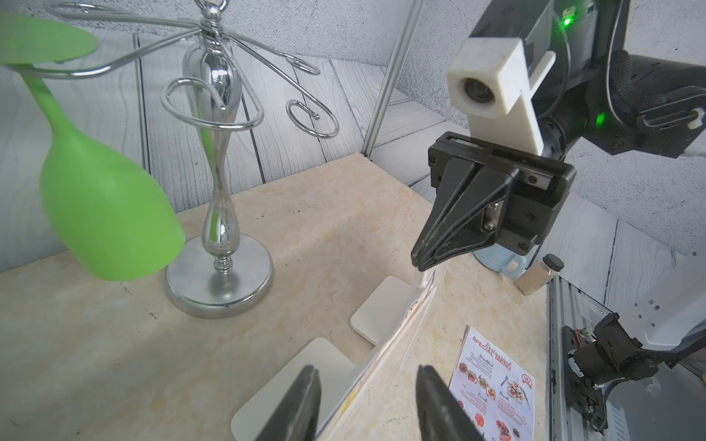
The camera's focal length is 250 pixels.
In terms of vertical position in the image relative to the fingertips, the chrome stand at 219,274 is further up.
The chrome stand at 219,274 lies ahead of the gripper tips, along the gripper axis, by 238mm.
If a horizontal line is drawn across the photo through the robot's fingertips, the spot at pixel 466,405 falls below it.
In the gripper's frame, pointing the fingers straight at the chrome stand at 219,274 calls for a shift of 211mm left and 128mm down.
